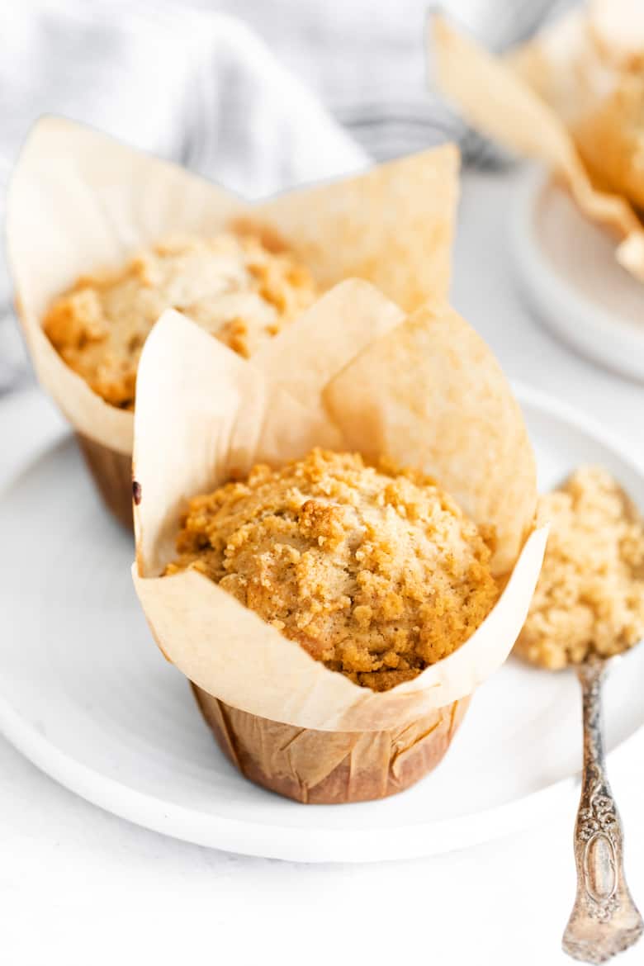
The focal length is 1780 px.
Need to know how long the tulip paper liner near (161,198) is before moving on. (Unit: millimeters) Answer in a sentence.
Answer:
The maximum extent of the tulip paper liner near (161,198) is roughly 127 millimeters.
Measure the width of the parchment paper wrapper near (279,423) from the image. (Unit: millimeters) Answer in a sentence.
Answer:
The physical width of the parchment paper wrapper near (279,423) comes out to 96 millimeters.
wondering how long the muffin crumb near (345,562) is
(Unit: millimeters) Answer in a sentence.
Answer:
The overall length of the muffin crumb near (345,562) works out to 71 millimeters.
